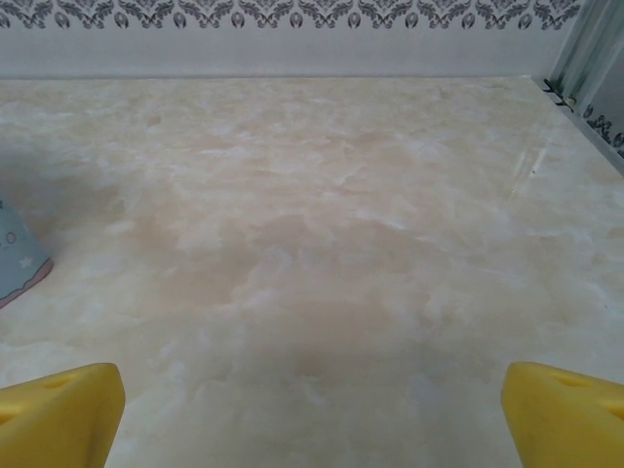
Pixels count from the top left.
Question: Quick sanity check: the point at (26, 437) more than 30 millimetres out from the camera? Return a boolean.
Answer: True

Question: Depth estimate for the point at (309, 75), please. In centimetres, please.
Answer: Around 43.3 centimetres.

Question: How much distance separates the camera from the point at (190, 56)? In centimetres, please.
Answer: 41.4 centimetres or so.

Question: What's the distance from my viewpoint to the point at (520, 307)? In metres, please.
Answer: I'd estimate 0.205 metres.

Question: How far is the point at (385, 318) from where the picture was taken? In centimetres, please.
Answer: 20.0 centimetres, roughly.

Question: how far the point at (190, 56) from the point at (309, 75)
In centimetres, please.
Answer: Just about 13.1 centimetres.

